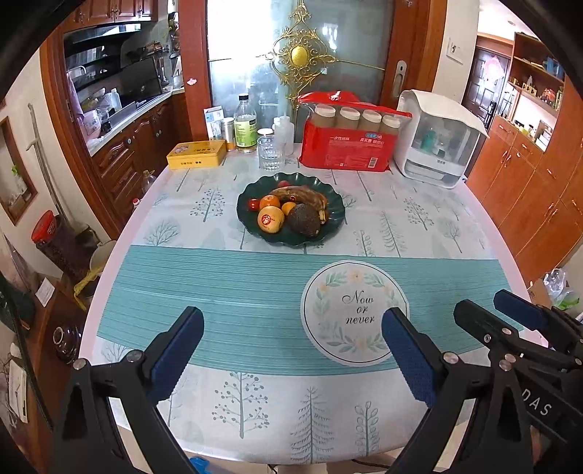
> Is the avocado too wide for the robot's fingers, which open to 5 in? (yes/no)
No.
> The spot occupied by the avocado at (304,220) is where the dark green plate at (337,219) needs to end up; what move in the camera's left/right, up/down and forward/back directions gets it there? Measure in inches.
Left: 2.9 in, down: 0.3 in, back: 2.0 in.
